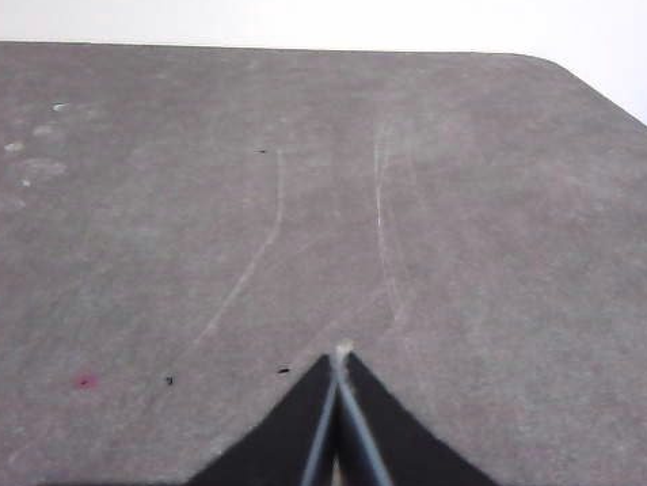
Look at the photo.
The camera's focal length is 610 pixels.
### Which is further off, the spot at pixel column 606, row 148 or the spot at pixel column 334, row 27?
the spot at pixel column 334, row 27

### Between the spot at pixel column 300, row 479 and the spot at pixel column 644, row 269, which is at greater depth?
the spot at pixel column 644, row 269

### is the spot at pixel column 452, row 297 closer than 200 millimeters to the camera
Return a boolean.
false

### How much distance separates the camera from the spot at pixel column 345, row 245? No need to be exact.
387 millimeters

### From this vantage point, how far off is the spot at pixel column 513, row 254? No need to be exact.
389 millimeters

